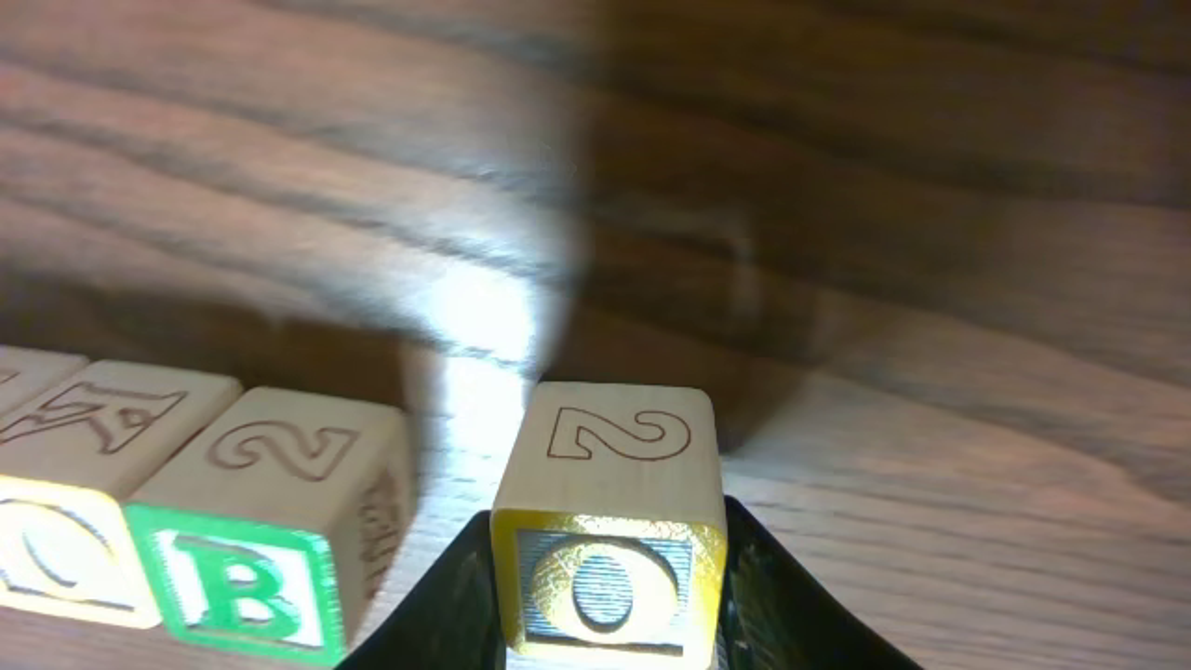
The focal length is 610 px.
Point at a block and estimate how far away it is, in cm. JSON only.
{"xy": [609, 529], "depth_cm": 7.7}
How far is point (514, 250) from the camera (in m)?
0.092
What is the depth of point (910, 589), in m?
0.115
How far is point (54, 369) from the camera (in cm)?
10.7
